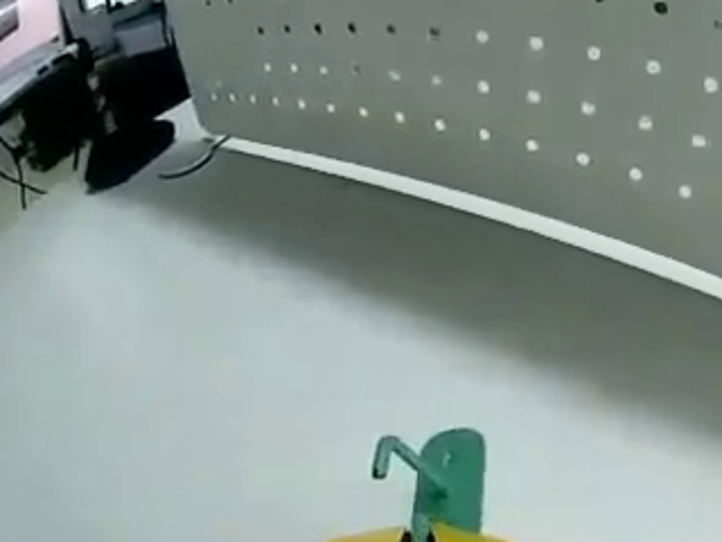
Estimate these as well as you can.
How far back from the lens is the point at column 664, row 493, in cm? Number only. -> 12.9
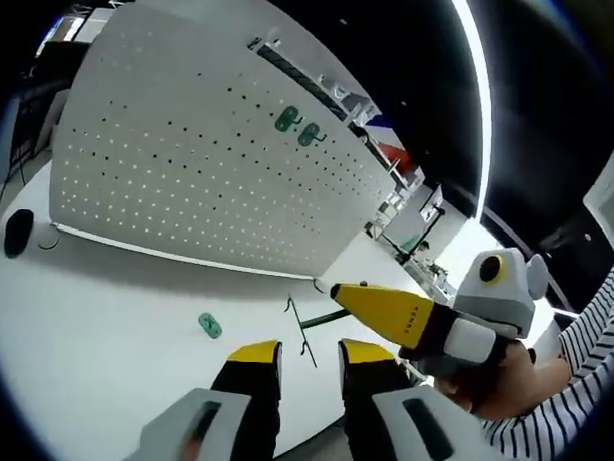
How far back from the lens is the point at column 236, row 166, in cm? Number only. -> 31.3
